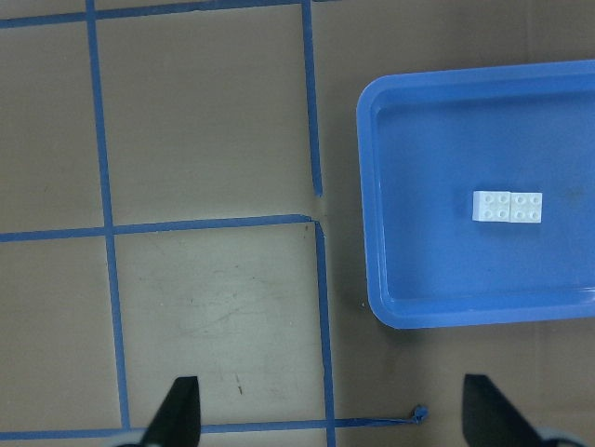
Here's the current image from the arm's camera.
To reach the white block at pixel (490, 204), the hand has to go right.
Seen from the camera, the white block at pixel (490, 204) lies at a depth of 46 centimetres.
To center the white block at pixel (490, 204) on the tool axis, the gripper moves 19 centimetres to the right and 5 centimetres up.
